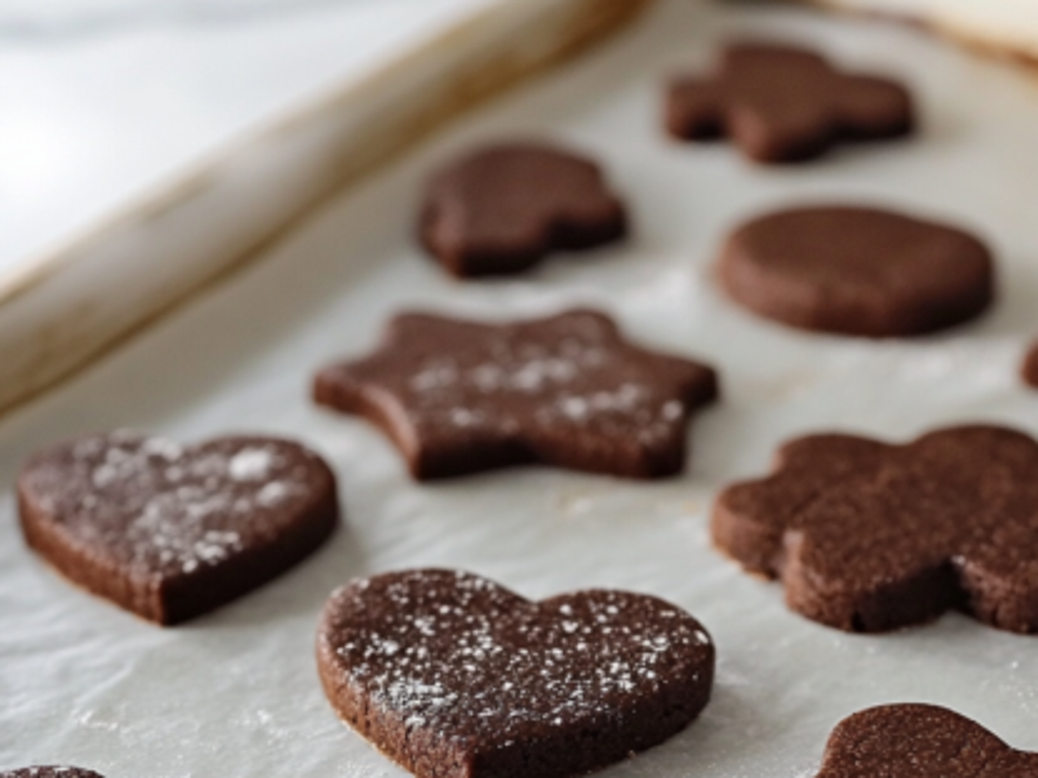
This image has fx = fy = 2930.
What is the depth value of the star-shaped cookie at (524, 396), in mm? 530
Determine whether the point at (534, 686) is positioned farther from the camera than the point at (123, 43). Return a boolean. false
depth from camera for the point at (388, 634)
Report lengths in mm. 463
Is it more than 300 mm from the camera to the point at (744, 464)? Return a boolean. true
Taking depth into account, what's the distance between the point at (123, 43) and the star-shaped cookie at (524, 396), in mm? 223
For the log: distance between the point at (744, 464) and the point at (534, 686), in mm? 93
